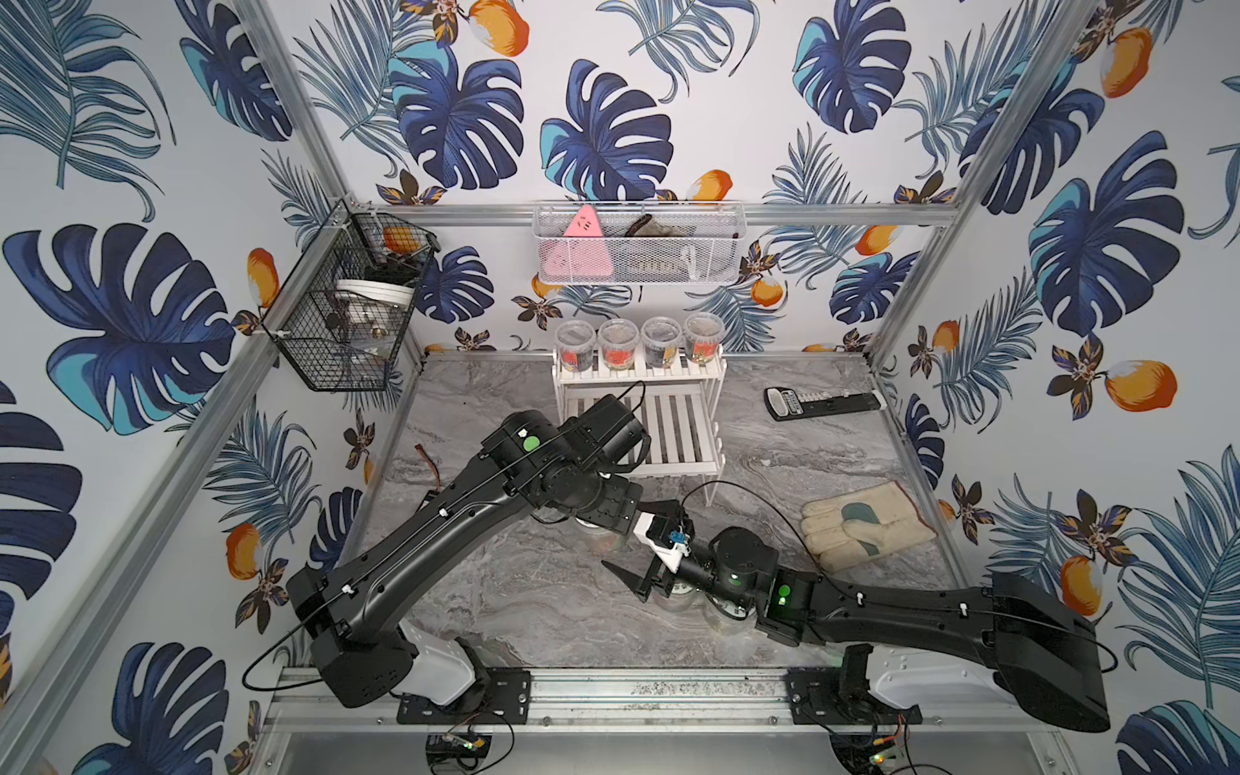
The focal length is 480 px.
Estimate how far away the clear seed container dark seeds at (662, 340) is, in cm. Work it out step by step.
Opposite edges: (662, 314), (662, 367)
Actual span ≈ 9.0 cm
Span in pixels = 367 - 314 = 53 px
Distance = focal length * actual span / span in pixels = 480 * 9.0 / 53 = 81.5 cm
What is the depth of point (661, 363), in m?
0.82
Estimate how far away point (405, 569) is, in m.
0.41
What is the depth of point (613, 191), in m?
0.94
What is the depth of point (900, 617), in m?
0.51
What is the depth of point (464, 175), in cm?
91.8
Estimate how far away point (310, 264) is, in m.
0.82
